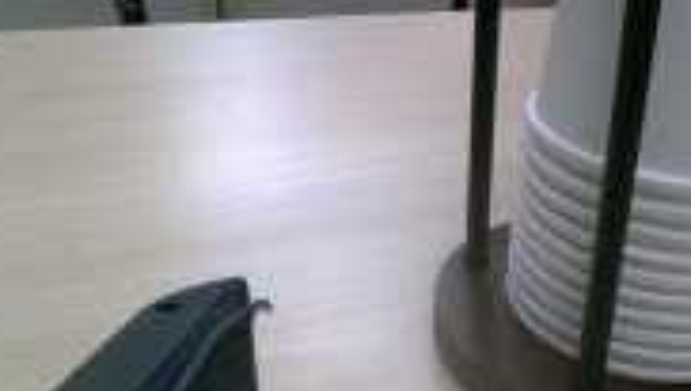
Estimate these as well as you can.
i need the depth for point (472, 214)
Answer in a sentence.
The depth is 23.0 centimetres.

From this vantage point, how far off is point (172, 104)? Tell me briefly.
Roughly 38.5 centimetres from the viewpoint.

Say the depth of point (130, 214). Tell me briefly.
Depth: 28.8 centimetres.

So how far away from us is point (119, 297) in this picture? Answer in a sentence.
Point (119, 297) sits about 24.1 centimetres away.

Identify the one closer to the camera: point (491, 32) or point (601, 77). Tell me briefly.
Point (601, 77), by the look of it.

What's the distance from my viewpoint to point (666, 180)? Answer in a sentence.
It's 16.5 centimetres away.

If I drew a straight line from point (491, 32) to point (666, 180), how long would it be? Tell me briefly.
Around 6.5 centimetres.

